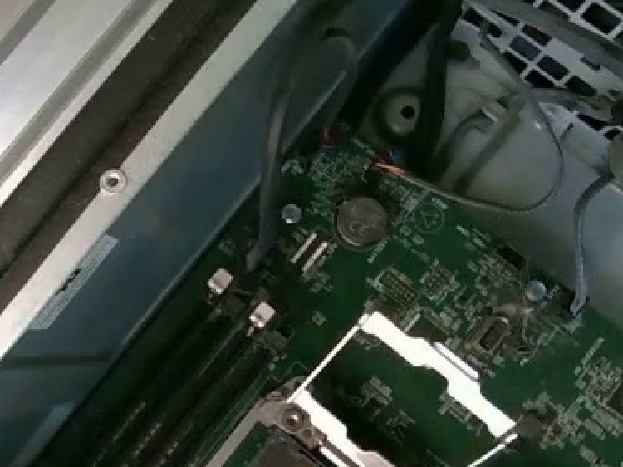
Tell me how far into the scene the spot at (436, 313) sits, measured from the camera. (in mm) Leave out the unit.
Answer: 270
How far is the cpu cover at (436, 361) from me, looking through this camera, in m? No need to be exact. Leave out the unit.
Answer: 0.27
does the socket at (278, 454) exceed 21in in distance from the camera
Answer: No.
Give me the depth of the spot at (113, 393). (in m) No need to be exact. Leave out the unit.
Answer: 0.25
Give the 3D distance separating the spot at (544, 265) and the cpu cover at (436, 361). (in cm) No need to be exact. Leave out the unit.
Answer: 6
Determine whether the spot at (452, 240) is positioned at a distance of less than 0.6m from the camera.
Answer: Yes.
